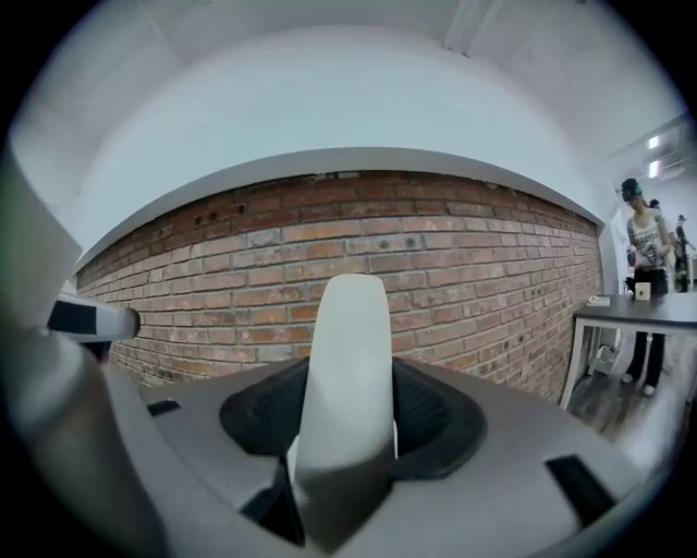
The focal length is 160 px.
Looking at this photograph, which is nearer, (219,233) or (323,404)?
(323,404)

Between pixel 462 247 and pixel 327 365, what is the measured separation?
1.951 feet

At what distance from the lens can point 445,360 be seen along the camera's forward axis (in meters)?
0.47

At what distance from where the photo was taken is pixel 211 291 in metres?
0.45

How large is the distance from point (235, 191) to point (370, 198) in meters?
0.47

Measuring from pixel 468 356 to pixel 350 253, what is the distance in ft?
1.78

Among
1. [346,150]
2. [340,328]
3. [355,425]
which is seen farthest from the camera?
[346,150]

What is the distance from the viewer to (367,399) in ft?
0.23

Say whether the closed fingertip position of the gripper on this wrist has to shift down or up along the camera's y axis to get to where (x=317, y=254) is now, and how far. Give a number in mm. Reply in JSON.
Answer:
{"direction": "up", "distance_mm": 125}

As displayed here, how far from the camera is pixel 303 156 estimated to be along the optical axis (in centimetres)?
36.1

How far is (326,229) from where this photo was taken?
0.48 meters

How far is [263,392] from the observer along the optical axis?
50mm

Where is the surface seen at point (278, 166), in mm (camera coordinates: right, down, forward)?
(-202, -310, 378)

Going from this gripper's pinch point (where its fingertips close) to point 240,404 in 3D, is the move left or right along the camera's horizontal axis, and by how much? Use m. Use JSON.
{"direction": "left", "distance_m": 0.030}

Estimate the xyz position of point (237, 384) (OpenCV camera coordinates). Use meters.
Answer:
(-0.043, 0.040, 0.049)

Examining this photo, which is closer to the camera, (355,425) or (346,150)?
(355,425)

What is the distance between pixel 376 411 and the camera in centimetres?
6.9

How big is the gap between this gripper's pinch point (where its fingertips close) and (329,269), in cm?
37.6

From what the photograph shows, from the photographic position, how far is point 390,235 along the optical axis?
486mm

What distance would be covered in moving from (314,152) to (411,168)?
29.5 centimetres

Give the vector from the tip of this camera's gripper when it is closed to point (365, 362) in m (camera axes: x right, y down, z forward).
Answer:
(0.014, -0.009, -0.025)

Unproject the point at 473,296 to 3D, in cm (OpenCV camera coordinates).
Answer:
(41.9, 6.2, 49.0)

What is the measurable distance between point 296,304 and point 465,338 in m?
0.56

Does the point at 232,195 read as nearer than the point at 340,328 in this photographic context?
No

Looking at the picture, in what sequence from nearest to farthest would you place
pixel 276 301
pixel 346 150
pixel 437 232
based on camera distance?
pixel 346 150 → pixel 276 301 → pixel 437 232

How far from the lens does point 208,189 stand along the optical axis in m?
0.38

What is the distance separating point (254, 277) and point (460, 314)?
668 mm
